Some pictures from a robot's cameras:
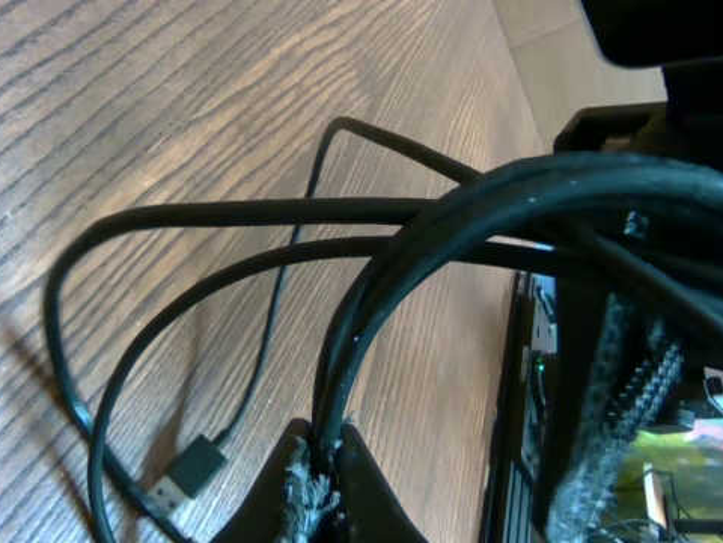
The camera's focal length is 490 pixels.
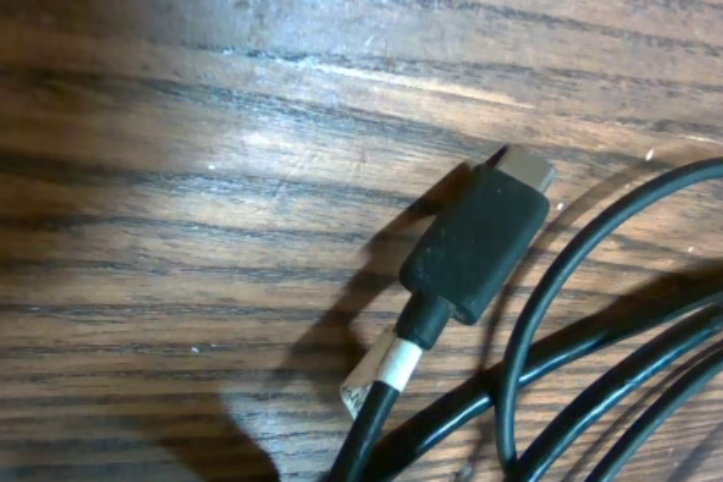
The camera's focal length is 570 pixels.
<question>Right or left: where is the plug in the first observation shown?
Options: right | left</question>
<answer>left</answer>
